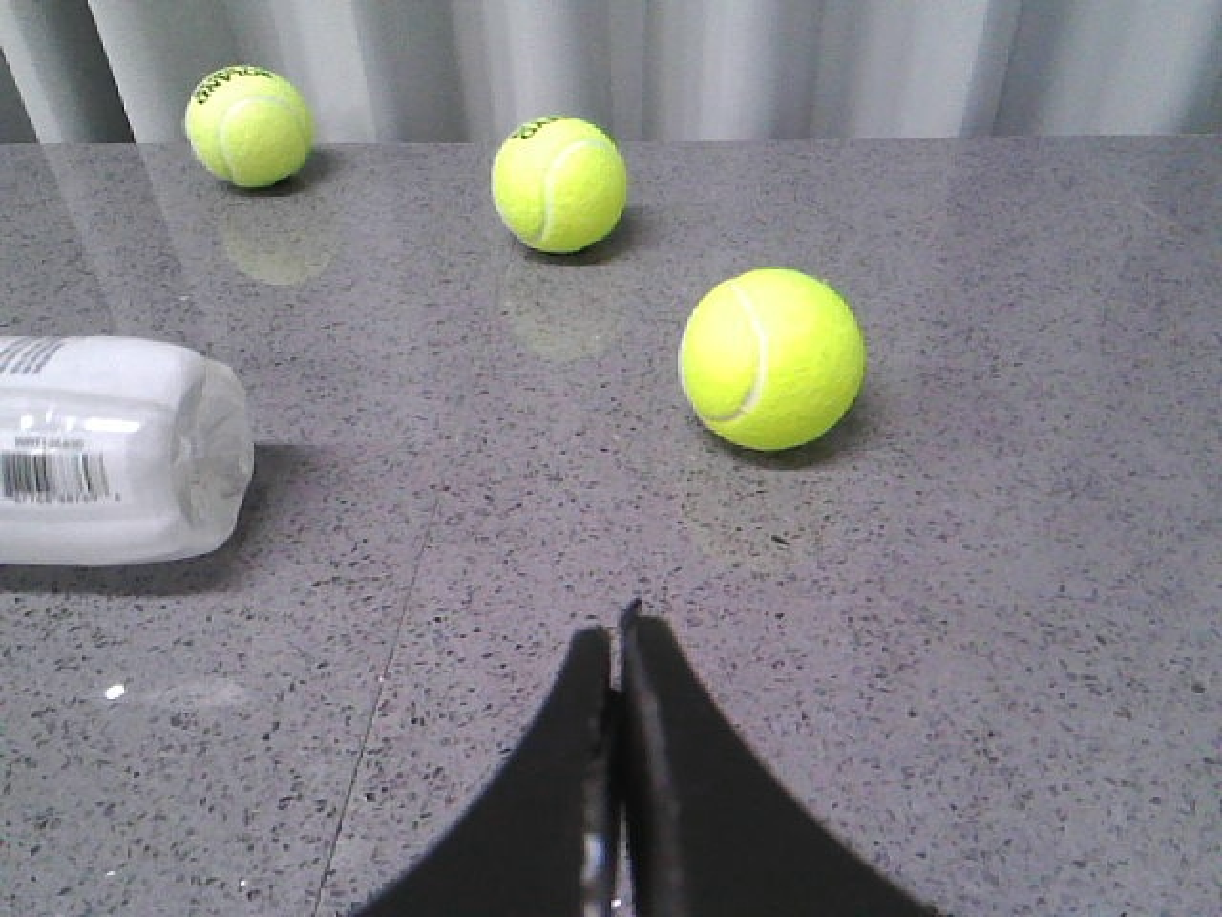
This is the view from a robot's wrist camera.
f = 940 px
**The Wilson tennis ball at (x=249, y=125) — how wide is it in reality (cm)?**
6.6

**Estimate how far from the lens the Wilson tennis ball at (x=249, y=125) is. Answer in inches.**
20.4

